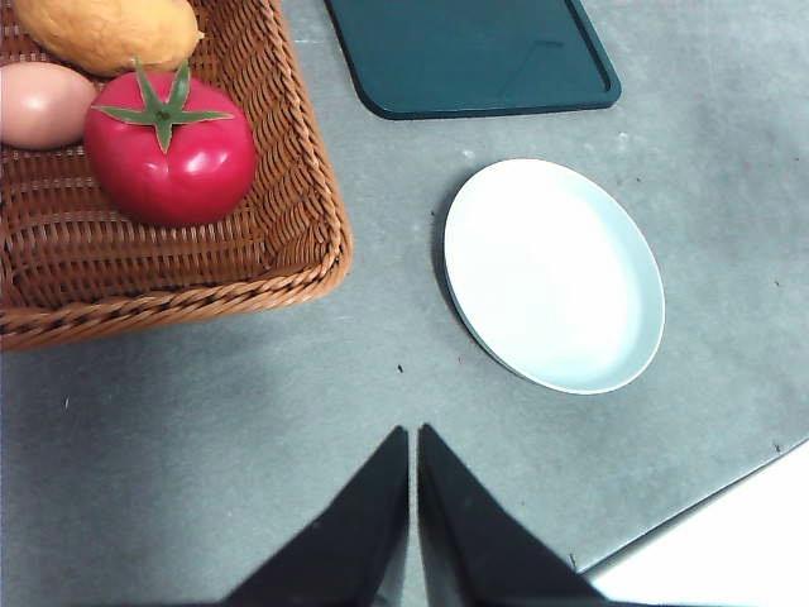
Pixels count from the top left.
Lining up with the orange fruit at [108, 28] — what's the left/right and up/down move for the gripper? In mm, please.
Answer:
left by 166, then up by 102
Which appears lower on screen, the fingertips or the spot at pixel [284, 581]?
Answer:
The spot at pixel [284, 581].
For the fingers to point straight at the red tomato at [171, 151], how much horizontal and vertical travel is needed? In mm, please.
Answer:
left by 118, then up by 43
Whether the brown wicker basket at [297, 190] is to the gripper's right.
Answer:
No.
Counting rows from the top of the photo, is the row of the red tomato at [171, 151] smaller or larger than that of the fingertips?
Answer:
Smaller.
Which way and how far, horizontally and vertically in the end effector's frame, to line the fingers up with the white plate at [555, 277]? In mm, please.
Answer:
right by 107, then down by 63
